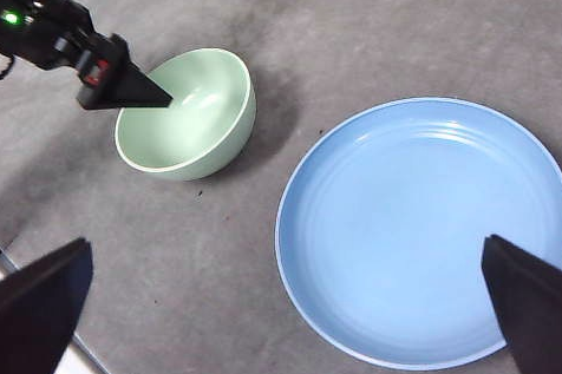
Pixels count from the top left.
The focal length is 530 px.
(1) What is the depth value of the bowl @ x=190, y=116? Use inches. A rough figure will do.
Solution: Approximately 21 in.
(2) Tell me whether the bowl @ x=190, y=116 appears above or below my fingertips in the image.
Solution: In the image, the bowl @ x=190, y=116 is above the fingertips.
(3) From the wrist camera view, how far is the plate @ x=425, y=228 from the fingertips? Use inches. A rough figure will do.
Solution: 11 in from the fingertips.
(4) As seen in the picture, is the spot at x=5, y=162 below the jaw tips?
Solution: No.
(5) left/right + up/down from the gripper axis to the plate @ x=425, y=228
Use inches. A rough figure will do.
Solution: Go 4 in right and 5 in down.
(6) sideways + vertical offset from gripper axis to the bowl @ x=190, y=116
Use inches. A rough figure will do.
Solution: Move the gripper 4 in left and 4 in down.
